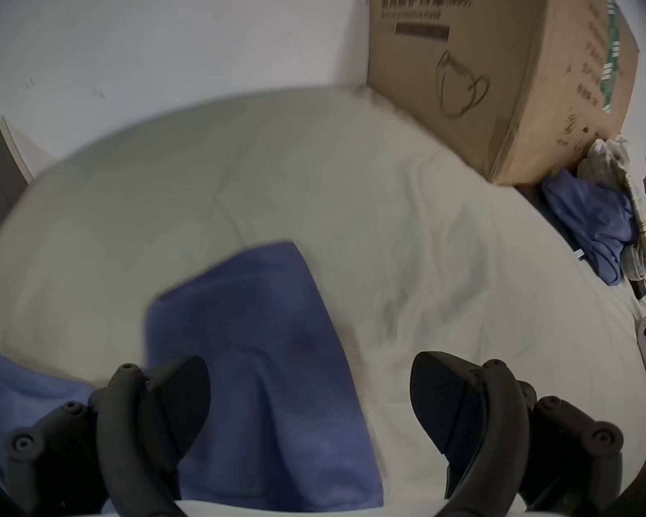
Between the surface at (485, 134) and the surface at (259, 434), what's closest to the camera?
(A) the surface at (485, 134)
(B) the surface at (259, 434)
(B)
What depth would a depth sensor at the camera report for the surface at (474, 146)?
(A) 32.1cm
(B) 19.7cm
(C) 52.4cm
(A)
Nearer to camera: the surface at (303, 313), or the surface at (392, 47)?
(A) the surface at (303, 313)
(B) the surface at (392, 47)
(A)
Which has the larger distance to the camera, the surface at (238, 100) or the surface at (497, 139)?
(A) the surface at (497, 139)
(B) the surface at (238, 100)
(B)
Length of the straight line joining the surface at (259, 434) and the surface at (238, 100)?
(A) 33.1cm
(B) 72.0cm
(C) 156.4cm
(D) 15.2cm
(B)
If you stretched a string from the surface at (392, 47) straight to the surface at (497, 139), how long would it be?
(A) 26.4cm
(B) 41.9cm
(C) 16.6cm
(D) 66.4cm
(B)
What is the true 3D distance from the surface at (303, 313) to the surface at (474, 146)?
(A) 14.3cm
(B) 23.4cm
(C) 8.8cm
(D) 38.2cm
(D)
